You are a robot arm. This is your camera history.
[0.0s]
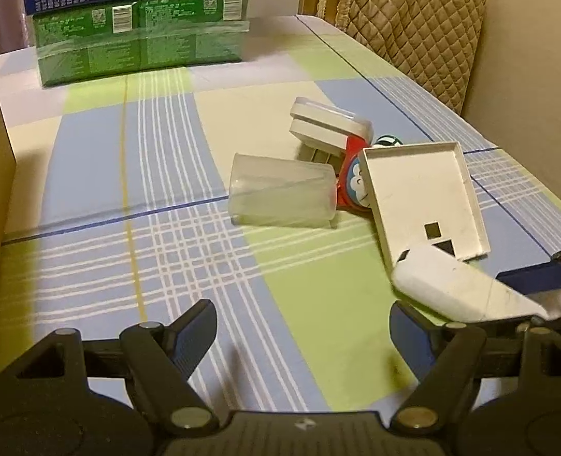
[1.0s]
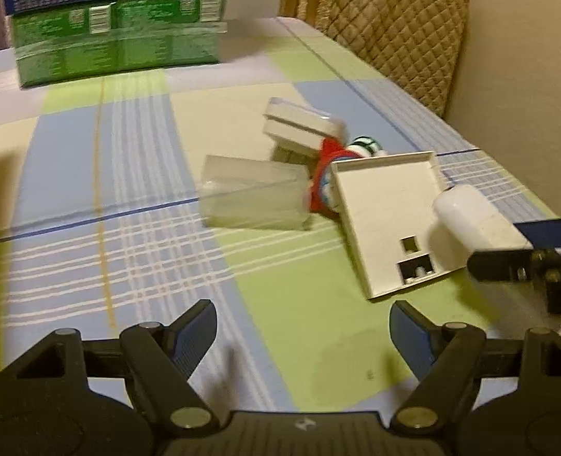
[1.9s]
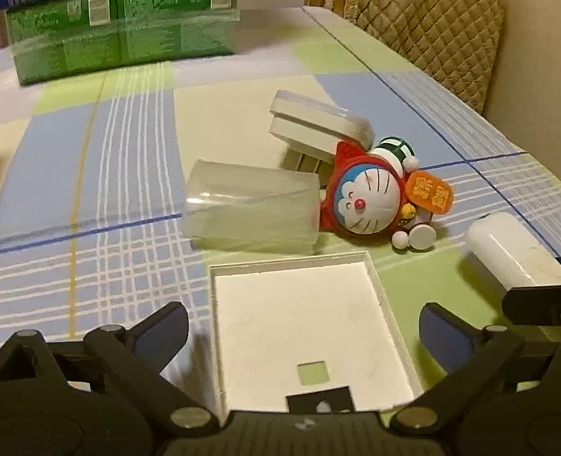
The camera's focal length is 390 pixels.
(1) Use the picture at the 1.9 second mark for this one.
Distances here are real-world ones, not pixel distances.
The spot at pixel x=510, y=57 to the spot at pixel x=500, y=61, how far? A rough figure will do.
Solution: It comes to 3 cm.
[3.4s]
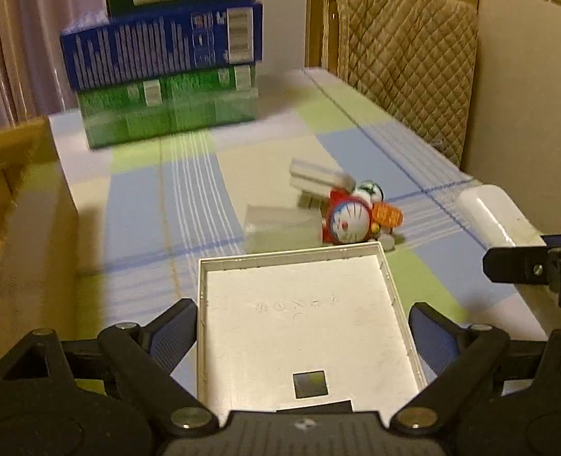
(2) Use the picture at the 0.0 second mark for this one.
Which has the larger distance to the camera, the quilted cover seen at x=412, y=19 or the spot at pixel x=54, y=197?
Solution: I'd go with the quilted cover seen at x=412, y=19.
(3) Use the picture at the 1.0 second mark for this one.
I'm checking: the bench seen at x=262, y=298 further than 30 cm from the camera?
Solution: no
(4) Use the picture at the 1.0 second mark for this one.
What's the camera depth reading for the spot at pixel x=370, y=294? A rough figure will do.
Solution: It's about 23 cm away.
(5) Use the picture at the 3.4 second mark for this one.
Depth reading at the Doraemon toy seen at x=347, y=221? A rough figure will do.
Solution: It's roughly 35 cm from the lens.
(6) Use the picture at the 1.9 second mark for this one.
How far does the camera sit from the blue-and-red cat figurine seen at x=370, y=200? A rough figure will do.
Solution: 20 cm.
